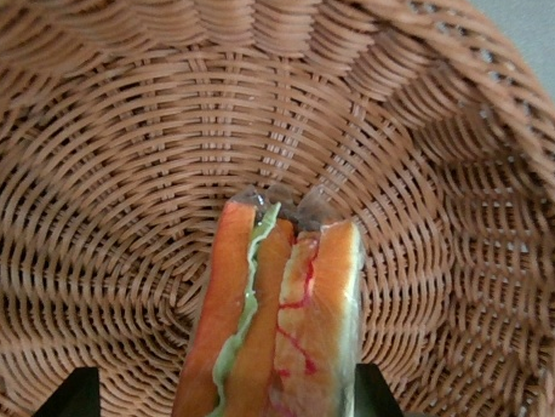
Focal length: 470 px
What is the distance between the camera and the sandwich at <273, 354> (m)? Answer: 0.139 metres, roughly.
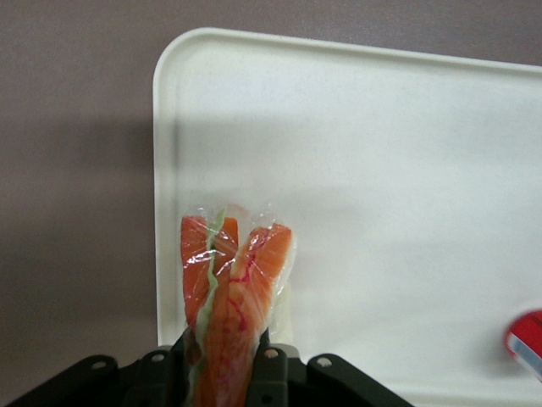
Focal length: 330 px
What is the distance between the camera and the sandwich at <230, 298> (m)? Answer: 0.135 metres, roughly.
